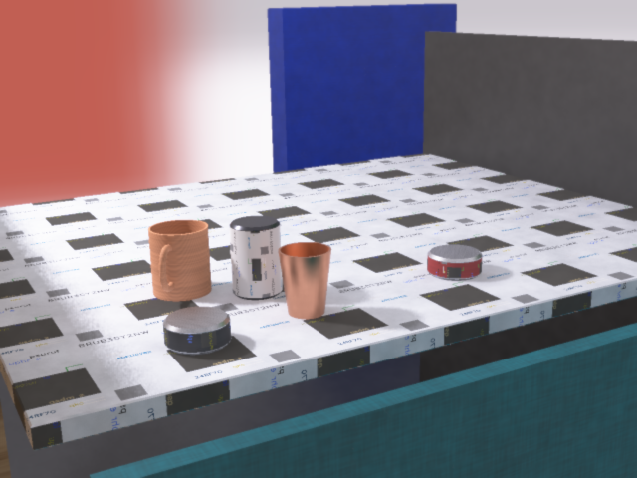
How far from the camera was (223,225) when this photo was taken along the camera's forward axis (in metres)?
1.617

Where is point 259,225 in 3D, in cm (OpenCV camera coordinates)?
(-8.5, -1.9, 119.5)

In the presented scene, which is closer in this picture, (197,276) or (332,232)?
(197,276)

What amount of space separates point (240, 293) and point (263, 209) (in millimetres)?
531

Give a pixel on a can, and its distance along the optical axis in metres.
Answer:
[197,330], 1.025 metres

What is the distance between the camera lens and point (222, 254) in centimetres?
143.6

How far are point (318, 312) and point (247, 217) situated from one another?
0.634 ft

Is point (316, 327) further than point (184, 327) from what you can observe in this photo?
Yes

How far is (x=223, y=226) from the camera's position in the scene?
161.0cm

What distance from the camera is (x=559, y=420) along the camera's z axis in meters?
0.713

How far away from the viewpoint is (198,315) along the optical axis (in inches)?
42.06

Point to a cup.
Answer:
[306,278]

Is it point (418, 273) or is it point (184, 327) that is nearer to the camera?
point (184, 327)

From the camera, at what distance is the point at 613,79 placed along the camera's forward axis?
1.685m

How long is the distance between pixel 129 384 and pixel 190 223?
0.368 meters

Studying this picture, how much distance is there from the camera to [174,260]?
3.945 feet

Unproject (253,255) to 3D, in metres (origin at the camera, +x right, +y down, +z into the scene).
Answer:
(-0.093, 0.023, 1.194)

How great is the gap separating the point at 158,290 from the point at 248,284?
135 millimetres

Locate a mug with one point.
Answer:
[180, 259]

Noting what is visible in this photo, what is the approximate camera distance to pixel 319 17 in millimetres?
2858
